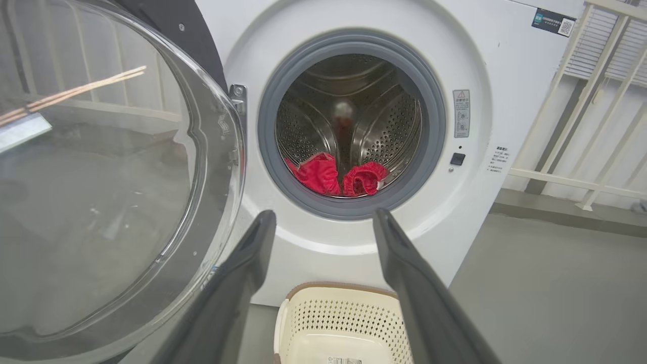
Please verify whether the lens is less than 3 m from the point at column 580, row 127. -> yes
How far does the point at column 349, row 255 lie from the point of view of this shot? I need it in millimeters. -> The point at column 349, row 255 sits about 537 mm away.
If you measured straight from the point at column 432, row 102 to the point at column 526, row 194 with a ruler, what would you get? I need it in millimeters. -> They're about 1419 mm apart.
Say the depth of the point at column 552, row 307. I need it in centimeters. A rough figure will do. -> It's roughly 80 cm from the lens.
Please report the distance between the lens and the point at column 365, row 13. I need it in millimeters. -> The depth is 347 mm.
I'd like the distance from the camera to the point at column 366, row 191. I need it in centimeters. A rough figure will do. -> It's about 55 cm away.
